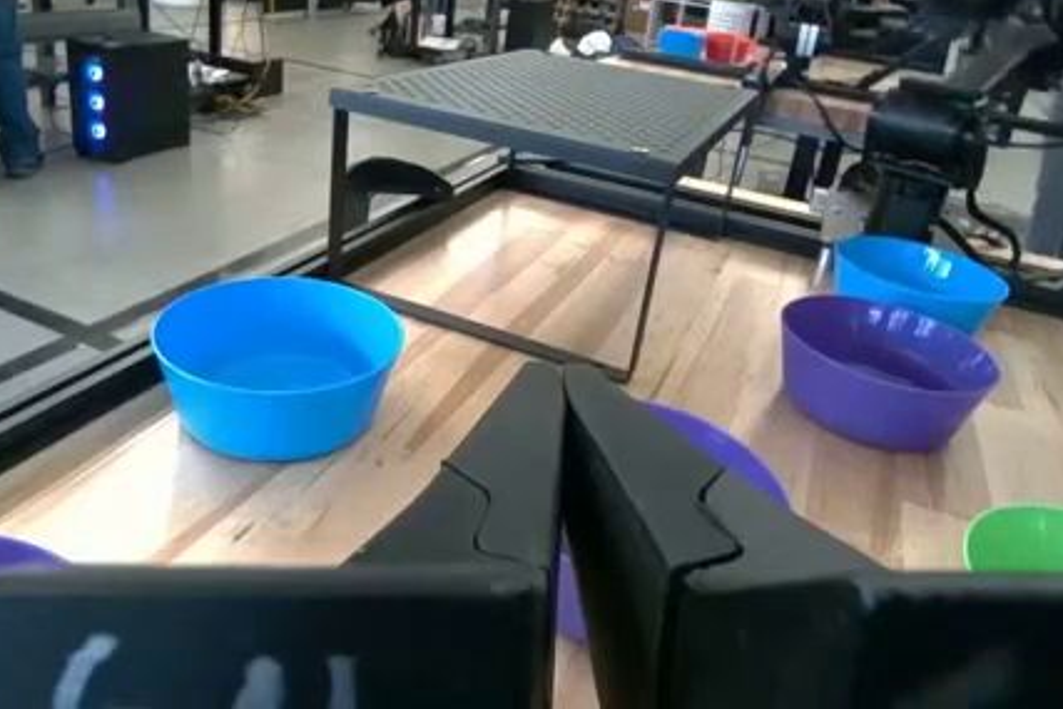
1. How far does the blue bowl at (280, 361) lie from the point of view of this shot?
0.428 metres
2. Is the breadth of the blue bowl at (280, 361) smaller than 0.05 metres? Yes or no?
No
